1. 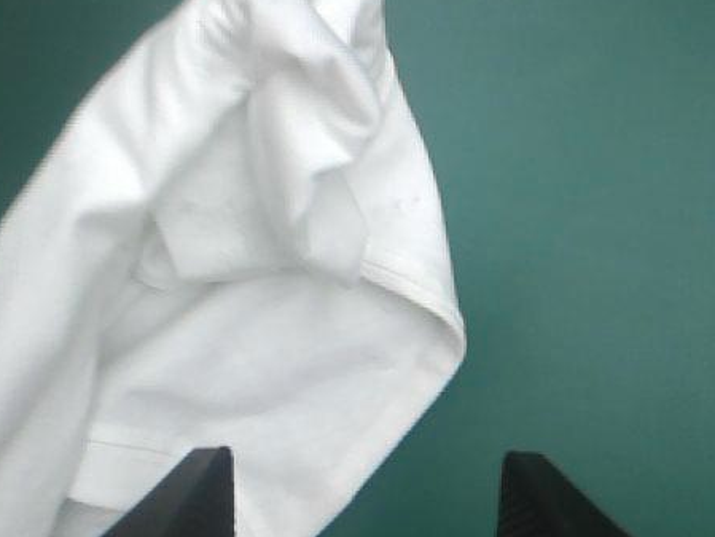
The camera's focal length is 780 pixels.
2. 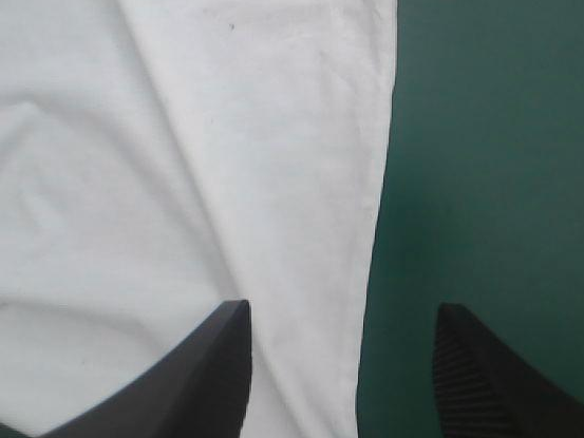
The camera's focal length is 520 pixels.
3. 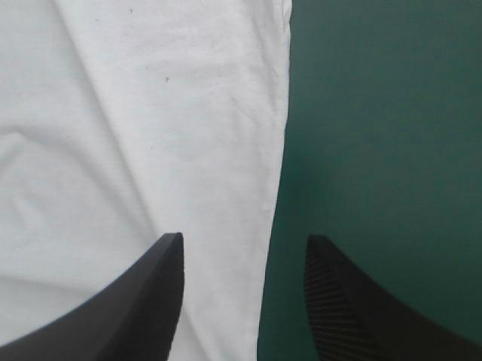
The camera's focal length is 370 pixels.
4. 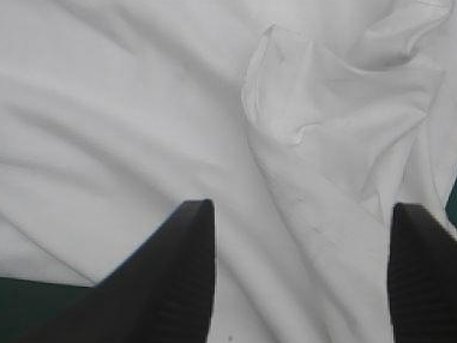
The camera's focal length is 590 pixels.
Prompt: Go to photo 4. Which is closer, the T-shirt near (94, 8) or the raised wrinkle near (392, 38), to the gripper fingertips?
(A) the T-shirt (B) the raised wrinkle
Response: B

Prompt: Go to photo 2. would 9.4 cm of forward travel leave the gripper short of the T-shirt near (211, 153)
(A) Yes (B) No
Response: A

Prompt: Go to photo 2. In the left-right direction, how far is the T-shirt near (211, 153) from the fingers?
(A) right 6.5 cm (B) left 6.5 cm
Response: B

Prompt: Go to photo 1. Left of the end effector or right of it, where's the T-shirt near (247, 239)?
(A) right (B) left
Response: B

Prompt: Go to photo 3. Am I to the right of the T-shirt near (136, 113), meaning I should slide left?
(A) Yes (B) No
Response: A

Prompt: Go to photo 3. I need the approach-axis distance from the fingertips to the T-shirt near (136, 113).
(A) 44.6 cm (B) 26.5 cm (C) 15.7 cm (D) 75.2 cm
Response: C

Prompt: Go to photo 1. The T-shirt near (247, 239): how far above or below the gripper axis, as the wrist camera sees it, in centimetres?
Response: Up 1.5 cm.

